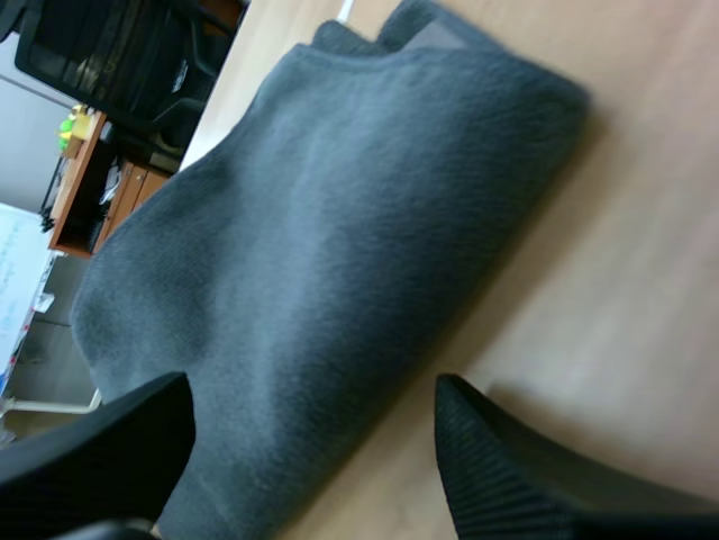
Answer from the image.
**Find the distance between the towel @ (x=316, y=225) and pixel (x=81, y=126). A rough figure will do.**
2005 mm

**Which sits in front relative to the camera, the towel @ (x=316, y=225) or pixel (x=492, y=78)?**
pixel (x=492, y=78)

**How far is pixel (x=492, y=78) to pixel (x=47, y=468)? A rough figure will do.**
113 mm

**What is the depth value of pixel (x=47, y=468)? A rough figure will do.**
65 mm

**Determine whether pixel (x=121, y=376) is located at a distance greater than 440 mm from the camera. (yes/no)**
no

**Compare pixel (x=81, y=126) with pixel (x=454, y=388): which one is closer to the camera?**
pixel (x=454, y=388)

